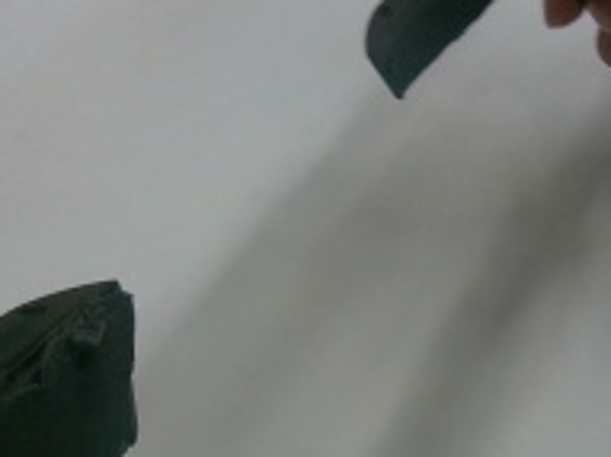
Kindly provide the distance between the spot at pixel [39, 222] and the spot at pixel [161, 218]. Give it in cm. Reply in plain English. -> The Euclidean distance from the spot at pixel [39, 222] to the spot at pixel [161, 218] measures 4.7 cm.
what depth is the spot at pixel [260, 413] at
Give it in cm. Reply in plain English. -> Along the camera's viewing axis, the spot at pixel [260, 413] is 24.2 cm out.
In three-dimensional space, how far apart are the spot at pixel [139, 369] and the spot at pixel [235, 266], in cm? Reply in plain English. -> The real-world distance between the spot at pixel [139, 369] and the spot at pixel [235, 266] is approximately 5.3 cm.
